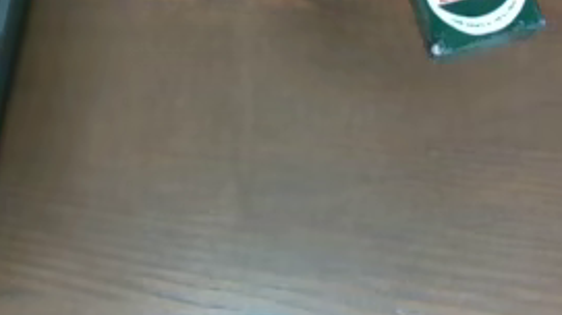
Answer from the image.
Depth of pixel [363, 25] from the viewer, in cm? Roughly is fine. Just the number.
40
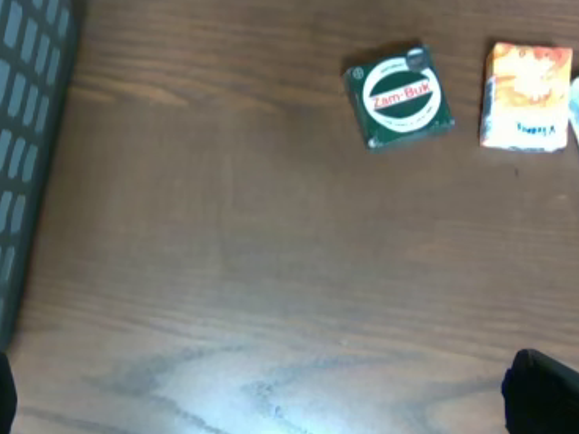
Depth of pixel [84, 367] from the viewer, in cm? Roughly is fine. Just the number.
38
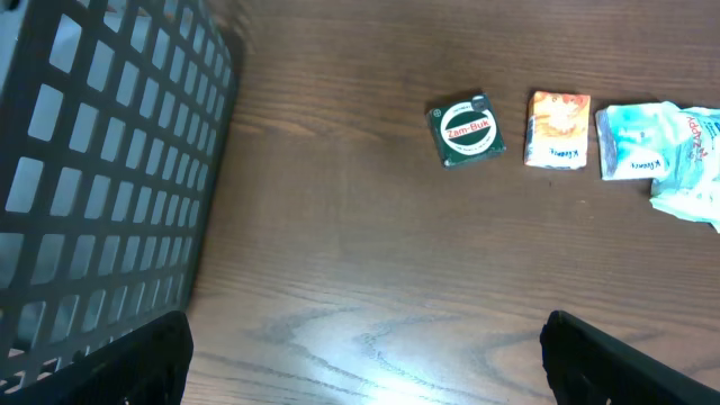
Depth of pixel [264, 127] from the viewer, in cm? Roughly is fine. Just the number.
41
